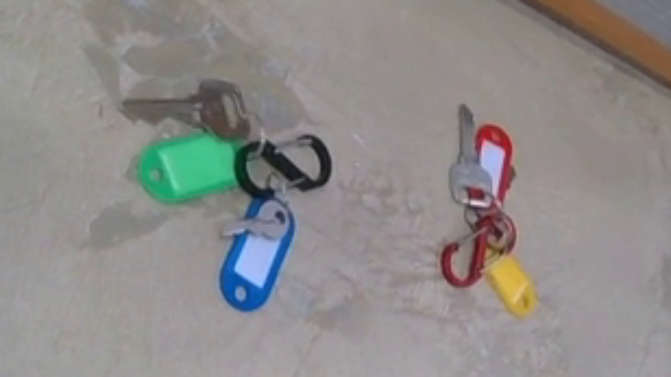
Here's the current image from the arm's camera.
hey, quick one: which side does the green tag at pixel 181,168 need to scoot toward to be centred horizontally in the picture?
right
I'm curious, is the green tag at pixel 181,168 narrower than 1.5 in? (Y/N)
Y
